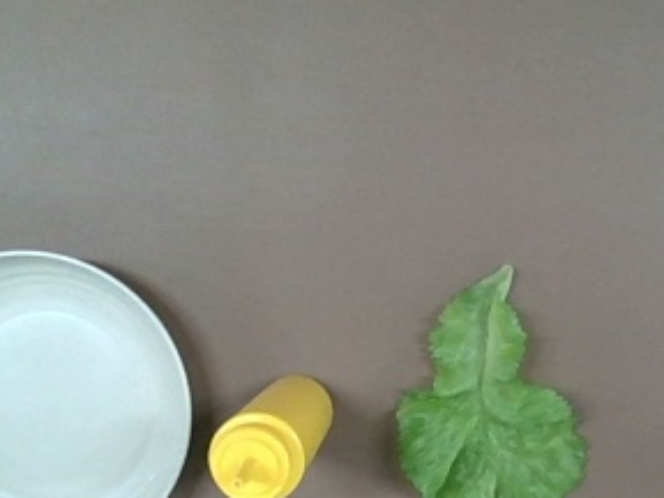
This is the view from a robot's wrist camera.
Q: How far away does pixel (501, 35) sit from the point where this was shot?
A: about 55.8 centimetres
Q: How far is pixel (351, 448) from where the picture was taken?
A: about 57.4 centimetres
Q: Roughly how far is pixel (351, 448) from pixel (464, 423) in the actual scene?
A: about 7.9 centimetres
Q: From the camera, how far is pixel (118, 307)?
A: about 58.2 centimetres
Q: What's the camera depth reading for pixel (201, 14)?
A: about 58.2 centimetres
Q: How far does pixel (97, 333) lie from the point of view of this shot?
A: about 59.0 centimetres
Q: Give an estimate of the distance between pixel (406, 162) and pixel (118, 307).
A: about 20.3 centimetres
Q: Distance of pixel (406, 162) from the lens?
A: about 56.7 centimetres
